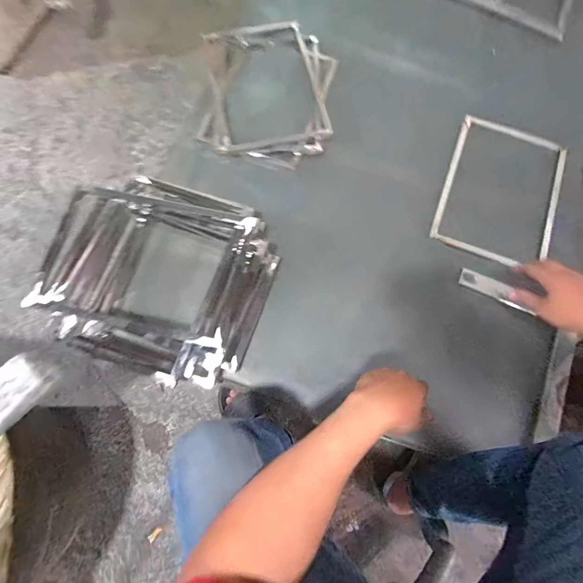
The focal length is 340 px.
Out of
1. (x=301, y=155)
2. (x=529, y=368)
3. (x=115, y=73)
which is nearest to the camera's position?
(x=529, y=368)

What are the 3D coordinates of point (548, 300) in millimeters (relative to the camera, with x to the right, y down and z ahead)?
(361, 13, 482)

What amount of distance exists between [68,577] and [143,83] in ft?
4.56

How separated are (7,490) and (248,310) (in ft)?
1.45

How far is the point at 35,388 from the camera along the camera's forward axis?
49.7cm

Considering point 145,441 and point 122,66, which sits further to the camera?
point 122,66

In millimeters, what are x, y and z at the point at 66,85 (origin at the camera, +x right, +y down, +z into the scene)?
(-742, -679, 1133)

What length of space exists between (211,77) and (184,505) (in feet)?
2.96

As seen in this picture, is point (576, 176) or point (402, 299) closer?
point (402, 299)

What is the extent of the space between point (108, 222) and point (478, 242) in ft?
3.09

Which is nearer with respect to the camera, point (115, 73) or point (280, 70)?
point (280, 70)

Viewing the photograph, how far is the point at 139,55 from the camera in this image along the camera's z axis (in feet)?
4.12

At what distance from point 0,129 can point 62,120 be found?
188 millimetres

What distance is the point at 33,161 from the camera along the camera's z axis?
1051 millimetres

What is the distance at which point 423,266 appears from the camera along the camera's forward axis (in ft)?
2.56

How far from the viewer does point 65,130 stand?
1.10m

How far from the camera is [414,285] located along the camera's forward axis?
789mm

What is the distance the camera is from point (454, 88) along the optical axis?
1.09 meters

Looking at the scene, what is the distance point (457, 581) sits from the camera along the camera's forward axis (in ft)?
2.57

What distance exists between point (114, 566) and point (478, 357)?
0.94 metres

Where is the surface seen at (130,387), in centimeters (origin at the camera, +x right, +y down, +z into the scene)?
(-41.0, 24.5, 87.8)

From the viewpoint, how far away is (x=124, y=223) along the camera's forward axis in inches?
28.35

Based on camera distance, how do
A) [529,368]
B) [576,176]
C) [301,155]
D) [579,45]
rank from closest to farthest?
[529,368]
[301,155]
[579,45]
[576,176]
